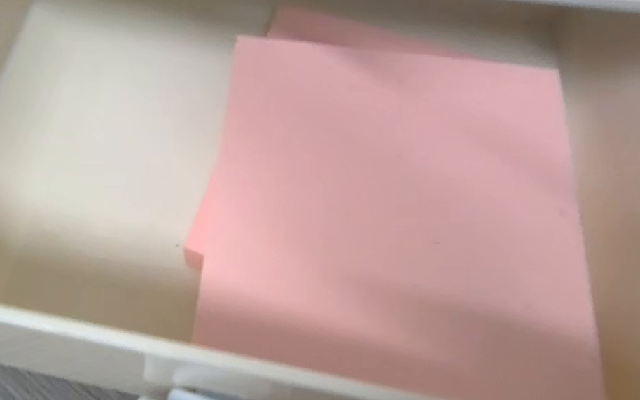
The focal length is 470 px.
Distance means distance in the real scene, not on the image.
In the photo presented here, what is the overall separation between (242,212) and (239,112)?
0.02 meters

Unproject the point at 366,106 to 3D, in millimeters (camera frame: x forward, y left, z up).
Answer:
(120, -10, 20)

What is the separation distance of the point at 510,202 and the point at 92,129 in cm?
11.0

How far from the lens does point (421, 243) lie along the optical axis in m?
0.11

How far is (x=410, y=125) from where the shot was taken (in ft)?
0.39

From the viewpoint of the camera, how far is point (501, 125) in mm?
122

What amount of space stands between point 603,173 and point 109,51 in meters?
0.15

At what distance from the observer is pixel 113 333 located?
0.06m

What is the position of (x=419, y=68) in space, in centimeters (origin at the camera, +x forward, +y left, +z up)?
(12.5, -2.2, 2.9)

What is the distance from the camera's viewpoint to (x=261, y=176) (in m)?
0.11

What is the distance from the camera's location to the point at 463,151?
0.12m

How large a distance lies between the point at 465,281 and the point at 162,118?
3.56 inches

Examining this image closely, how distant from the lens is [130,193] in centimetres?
12.4

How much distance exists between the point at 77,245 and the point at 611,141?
5.37 inches

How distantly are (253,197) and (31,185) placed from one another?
0.07 meters

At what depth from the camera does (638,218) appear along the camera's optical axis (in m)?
0.12

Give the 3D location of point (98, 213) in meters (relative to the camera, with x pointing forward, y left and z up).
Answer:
(0.120, 0.061, -0.003)

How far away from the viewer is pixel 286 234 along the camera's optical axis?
0.340ft
